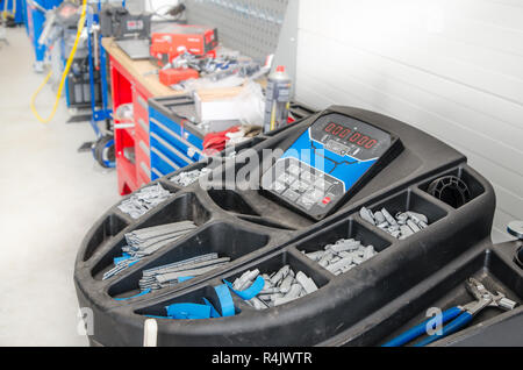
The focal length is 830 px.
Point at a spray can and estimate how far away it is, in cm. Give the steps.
Position in the image: (277, 99)
Opposite edges: (273, 129), (281, 65)
Span in the image = sqrt((281 - 273)^2 + (129 - 65)^2) = 64 px
Real span: about 23.6 cm
Distance = focal length * real span / span in the image = 830 * 23.6 / 64 = 306.1 cm
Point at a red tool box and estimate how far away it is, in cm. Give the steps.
Position in the image: (181, 38)
Opposite edges: (151, 45), (216, 36)
Span in the image = sqrt((216 - 151)^2 + (45 - 36)^2) = 66 px
Real span: about 34.2 cm
Distance = focal length * real span / span in the image = 830 * 34.2 / 66 = 430.1 cm
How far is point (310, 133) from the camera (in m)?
2.566
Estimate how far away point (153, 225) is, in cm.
240.6
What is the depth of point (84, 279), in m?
2.179
